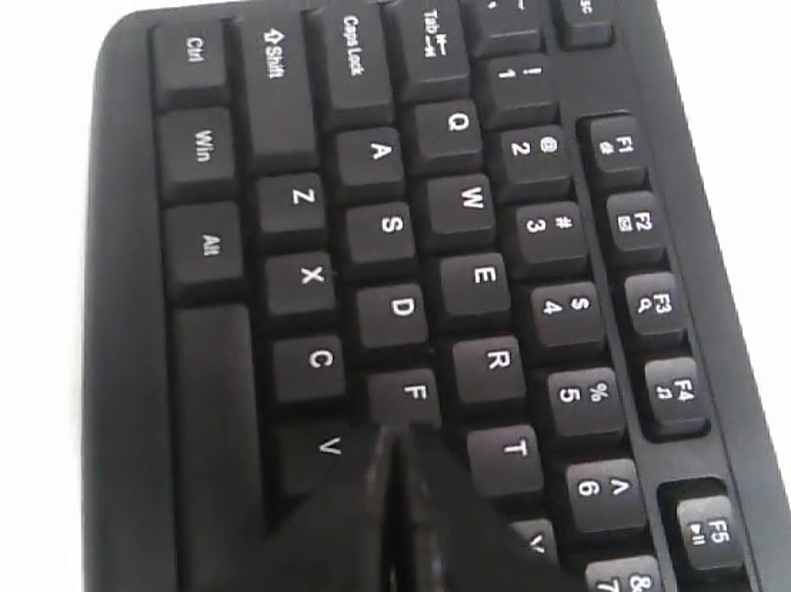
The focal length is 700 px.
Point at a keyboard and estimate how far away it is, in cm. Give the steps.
Location: (401, 210)
Edges: (84, 342), (743, 342)
Span in the image = 743 − 84 = 659 px
Real span ≈ 14.5 cm
Distance = focal length × real span ÷ span in the image = 700 × 14.5 ÷ 659 = 15.4 cm
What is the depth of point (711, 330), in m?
0.156
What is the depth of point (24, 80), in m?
0.182
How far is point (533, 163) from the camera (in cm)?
16.2
